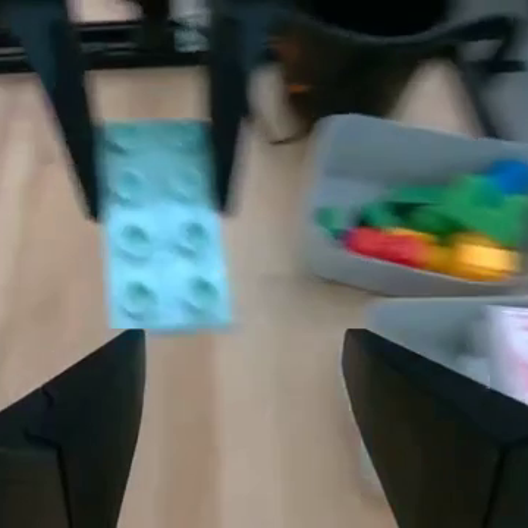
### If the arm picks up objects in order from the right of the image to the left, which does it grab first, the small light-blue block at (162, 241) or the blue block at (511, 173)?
The blue block

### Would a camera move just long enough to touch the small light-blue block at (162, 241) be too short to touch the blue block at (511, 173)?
Yes

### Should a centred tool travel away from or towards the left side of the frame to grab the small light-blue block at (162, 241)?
Towards

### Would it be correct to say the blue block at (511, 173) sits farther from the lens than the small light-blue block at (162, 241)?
Yes

